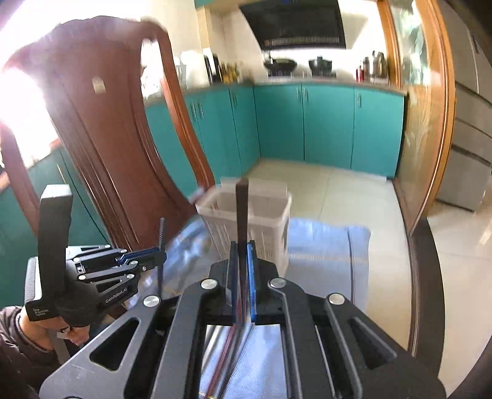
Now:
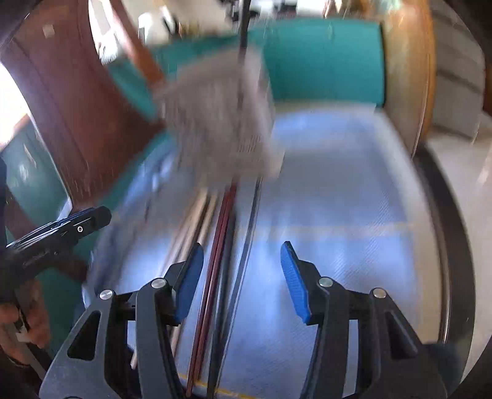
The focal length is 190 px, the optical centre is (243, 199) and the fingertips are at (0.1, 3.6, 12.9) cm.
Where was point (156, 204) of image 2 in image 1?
[188, 278]
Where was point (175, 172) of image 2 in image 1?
[203, 254]
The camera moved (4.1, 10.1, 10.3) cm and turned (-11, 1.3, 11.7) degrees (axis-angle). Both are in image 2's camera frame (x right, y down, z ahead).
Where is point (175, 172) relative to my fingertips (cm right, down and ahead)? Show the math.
Match in image 1: (203, 254)
Lens distortion: too large to triangulate
Depth: about 30.8 cm
Right of the camera: about -11.6 cm
Down from the camera: about -4.6 cm
Offset = (right, down, depth) - fingertips = (-11.6, -4.6, 30.8) - (0.1, 3.6, 12.9) = (-11.7, -8.2, 17.9) cm
Between the fingers? no
